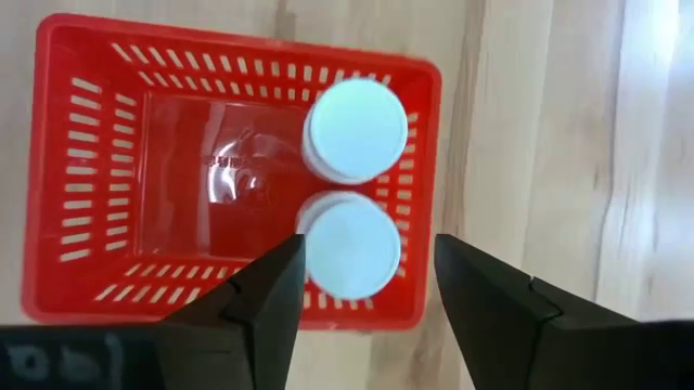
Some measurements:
direction to move the red basket located at [171, 182] to reach the round cap located at [358, 117], left or right: right
In this shot, the vertical image direction of the red basket located at [171, 182] with respect to the round cap located at [358, 117] is down.
